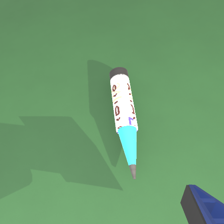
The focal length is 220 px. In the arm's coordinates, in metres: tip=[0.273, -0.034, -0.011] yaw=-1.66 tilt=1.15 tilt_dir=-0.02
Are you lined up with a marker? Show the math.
Marker: pixel (124, 115)
Going straight down, the gripper lands at: (98, 208)
Offset right in the image ~ 0.027 m
Offset up in the image ~ 0.070 m
Image right, in the arm's axes = (cos(yaw), sin(yaw)) = (cos(-1.66), sin(-1.66)) = (-0.089, -0.996)
Image up, in the arm's axes = (-sin(yaw), cos(yaw)) = (0.996, -0.089)
Move = offset right * image right + offset up * image up = 0.027 * (-0.089, -0.996) + 0.070 * (0.996, -0.089) = (0.067, -0.033) m
Target = tip + move = (0.273, -0.034) + (0.067, -0.033) = (0.340, -0.067) m
Distance to move = sqrt(0.067**2 + (-0.033)**2) = 0.075 m
Lined up (within 0.02 m)? 0.075 >= 0.02, so no
